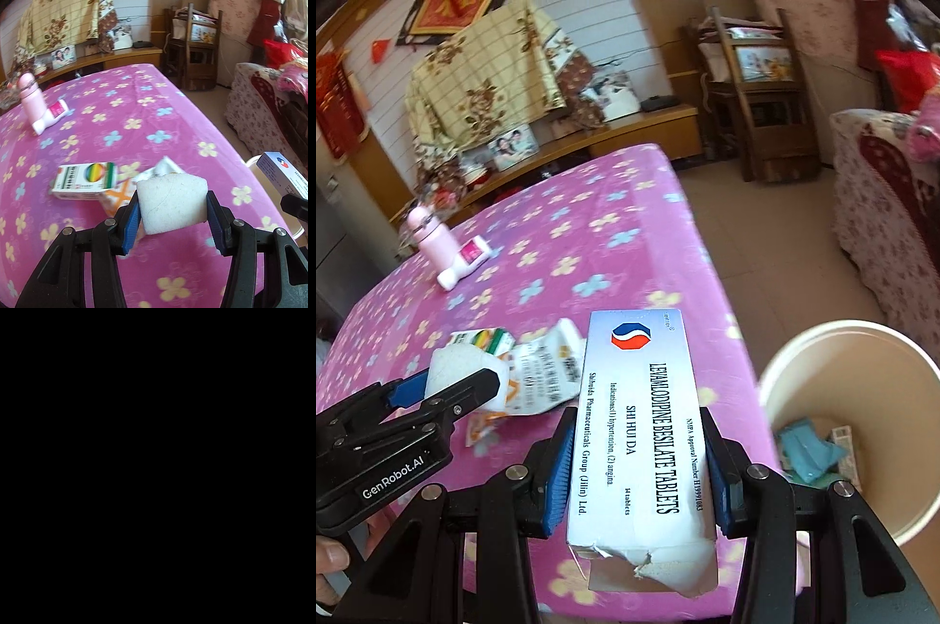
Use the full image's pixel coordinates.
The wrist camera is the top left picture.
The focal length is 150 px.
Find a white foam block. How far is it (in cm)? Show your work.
Location: (172, 202)
Endpoints: (169, 173), (179, 228)
Size in the image = √((179 − 169)² + (228 − 173)²) = 56 px
Real size ≈ 4.1 cm
Depth = focal length × real size ÷ size in the image = 150 × 4.1 ÷ 56 = 11.0 cm
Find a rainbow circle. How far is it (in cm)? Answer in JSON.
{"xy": [94, 172], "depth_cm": 19.5}
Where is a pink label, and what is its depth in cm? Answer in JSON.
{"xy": [58, 109], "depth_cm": 28.5}
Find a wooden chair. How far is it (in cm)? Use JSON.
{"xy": [195, 48], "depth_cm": 111.5}
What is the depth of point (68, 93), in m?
0.425
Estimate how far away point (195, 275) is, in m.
0.142
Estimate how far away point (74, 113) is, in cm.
33.7
